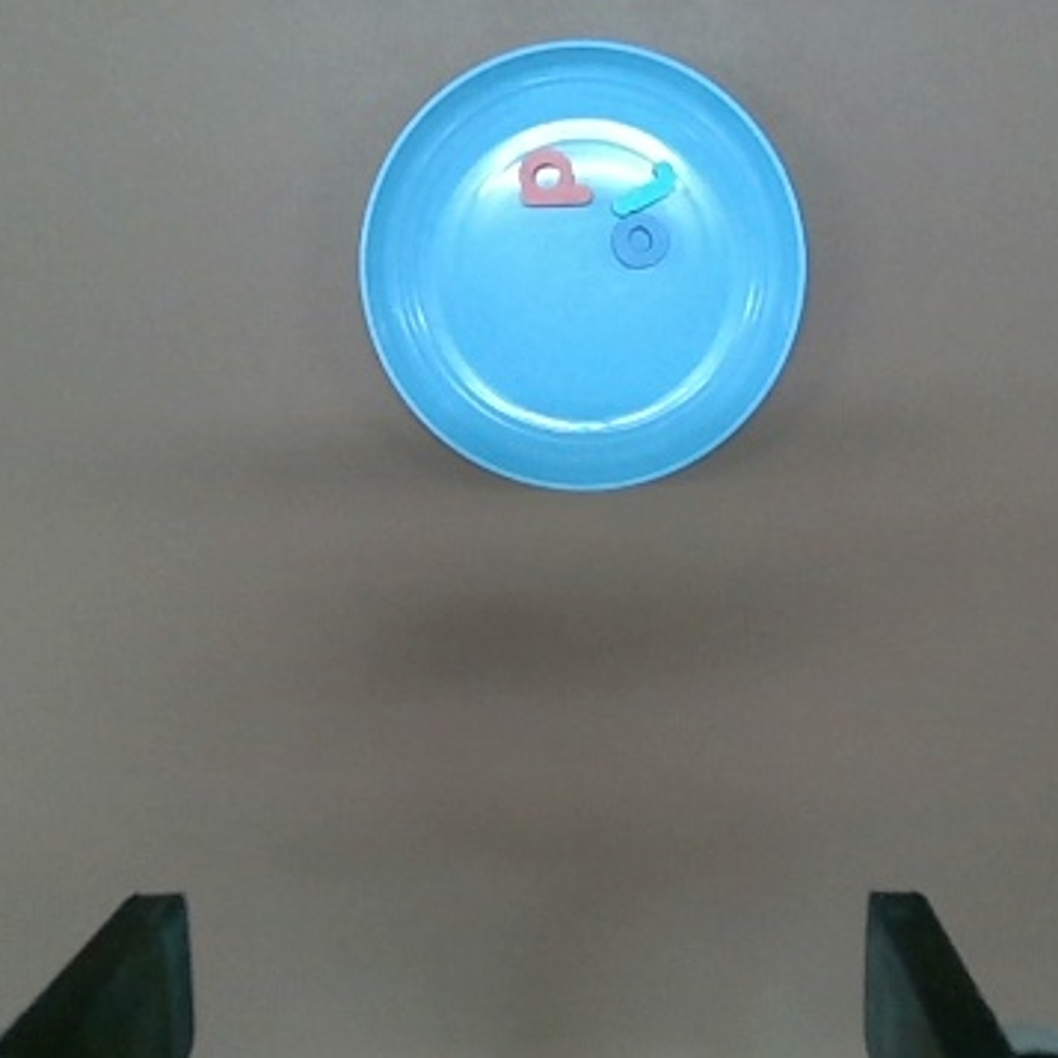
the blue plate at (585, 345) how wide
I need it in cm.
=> Close to 19.7cm.
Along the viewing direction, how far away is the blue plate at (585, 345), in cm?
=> 53.5cm, roughly.
